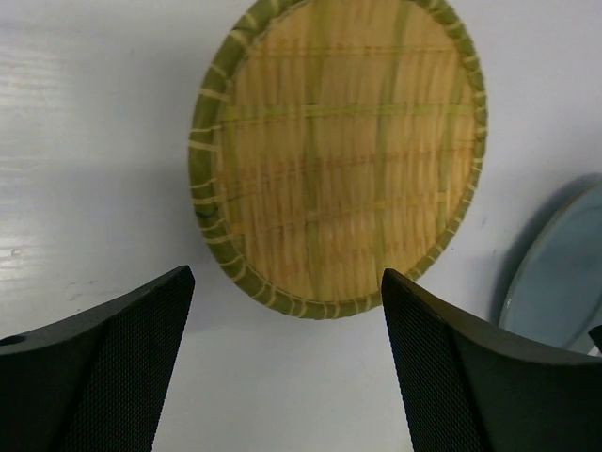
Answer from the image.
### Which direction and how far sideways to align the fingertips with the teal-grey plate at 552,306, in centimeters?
About 24.8 centimeters right.

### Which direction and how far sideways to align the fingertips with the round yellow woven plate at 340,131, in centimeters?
About 2.5 centimeters right.

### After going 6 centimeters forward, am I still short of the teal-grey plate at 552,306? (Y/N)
Y

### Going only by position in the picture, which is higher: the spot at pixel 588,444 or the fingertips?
In the picture, the fingertips appear higher than the spot at pixel 588,444.

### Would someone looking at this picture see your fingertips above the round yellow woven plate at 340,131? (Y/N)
N.

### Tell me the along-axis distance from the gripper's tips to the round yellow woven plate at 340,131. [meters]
0.074 meters forward.

